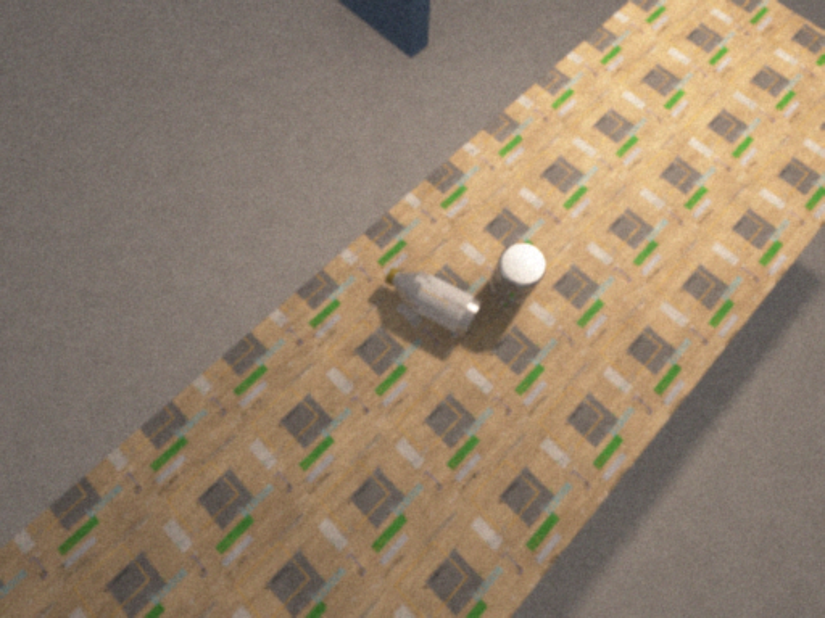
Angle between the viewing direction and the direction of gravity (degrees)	18°
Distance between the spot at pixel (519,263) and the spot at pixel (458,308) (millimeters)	118 mm
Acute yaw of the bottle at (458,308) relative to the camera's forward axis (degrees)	63°
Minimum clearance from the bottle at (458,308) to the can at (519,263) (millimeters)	30 mm
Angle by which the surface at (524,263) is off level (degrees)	0°
